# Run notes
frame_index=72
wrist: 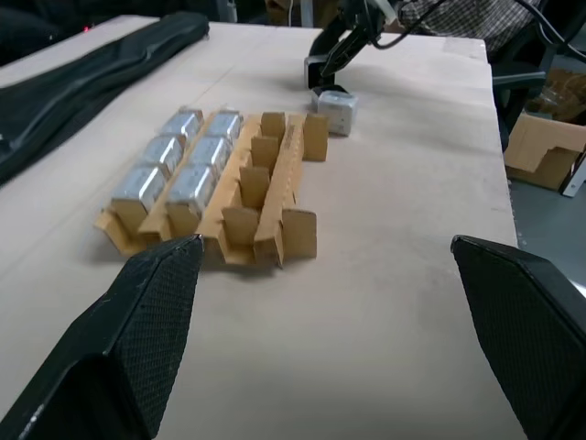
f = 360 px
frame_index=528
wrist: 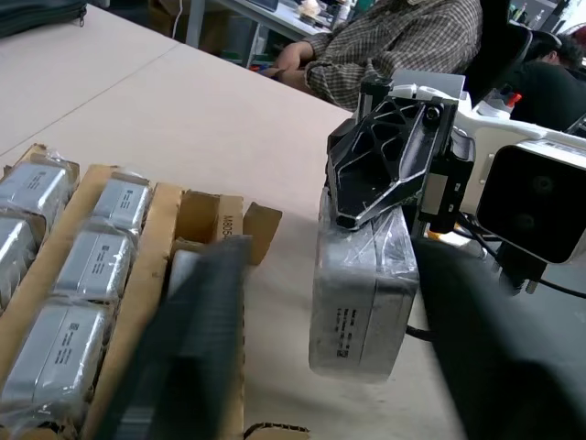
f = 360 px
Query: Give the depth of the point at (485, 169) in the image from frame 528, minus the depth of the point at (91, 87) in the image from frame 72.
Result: -302mm
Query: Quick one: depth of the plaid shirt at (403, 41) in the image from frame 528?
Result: about 831mm
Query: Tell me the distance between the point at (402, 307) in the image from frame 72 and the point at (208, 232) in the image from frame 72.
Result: about 143mm
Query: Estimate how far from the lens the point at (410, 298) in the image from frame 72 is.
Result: about 244mm
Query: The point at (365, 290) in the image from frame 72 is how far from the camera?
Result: about 249mm
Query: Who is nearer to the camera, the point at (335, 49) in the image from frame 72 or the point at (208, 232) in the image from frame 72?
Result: the point at (208, 232) in the image from frame 72
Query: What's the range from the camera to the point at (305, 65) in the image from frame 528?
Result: about 998mm
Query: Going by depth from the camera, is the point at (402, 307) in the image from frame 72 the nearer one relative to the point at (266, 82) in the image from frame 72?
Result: yes
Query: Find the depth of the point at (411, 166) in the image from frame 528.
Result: about 108mm
